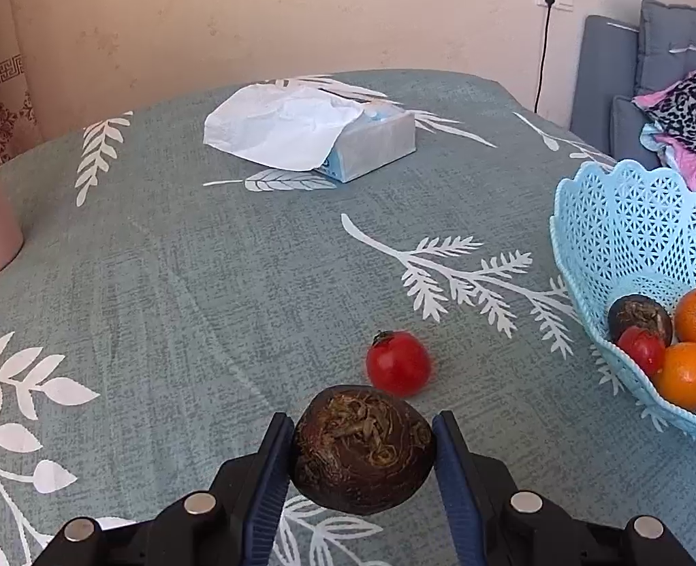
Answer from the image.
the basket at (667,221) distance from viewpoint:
24 cm
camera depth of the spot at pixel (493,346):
21 cm
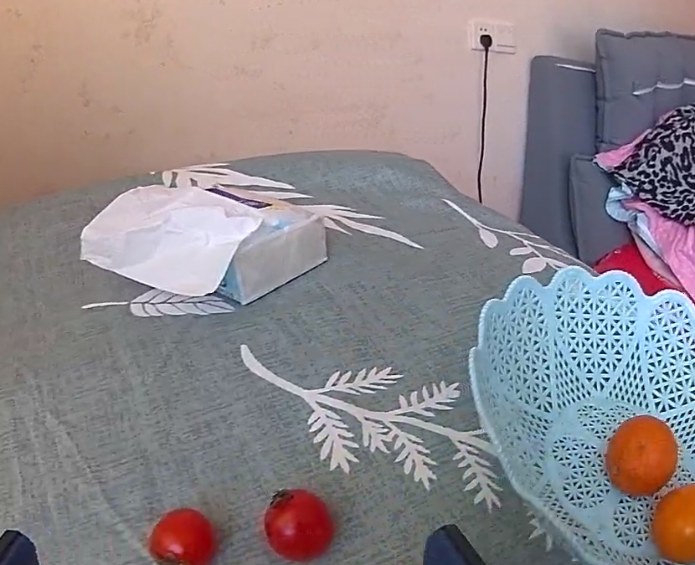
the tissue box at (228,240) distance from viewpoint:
33 cm
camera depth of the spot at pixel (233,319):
33 cm
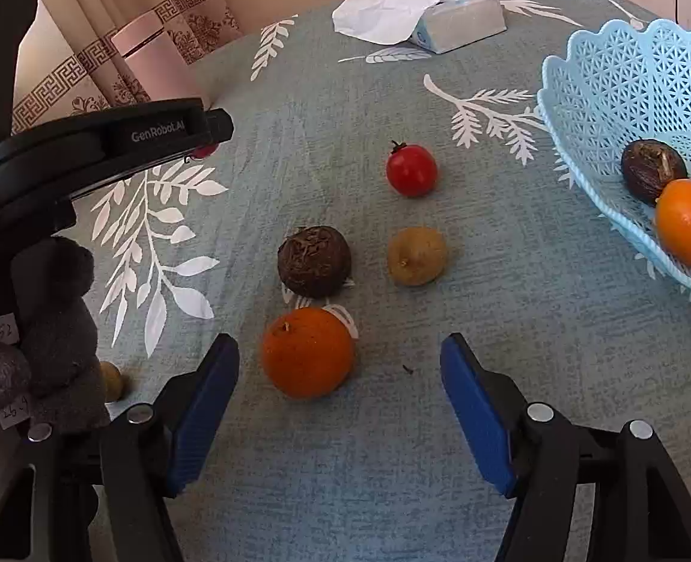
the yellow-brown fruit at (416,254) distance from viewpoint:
16 cm
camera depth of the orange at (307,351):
14 cm
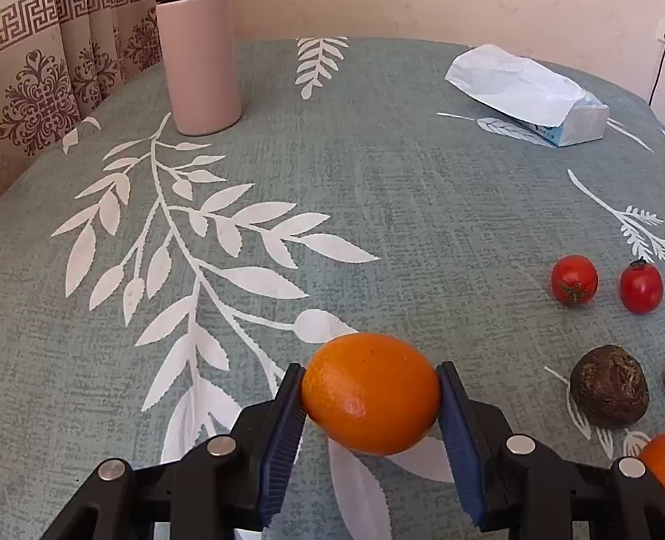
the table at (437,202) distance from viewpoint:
23 cm
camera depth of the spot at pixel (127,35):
52 cm
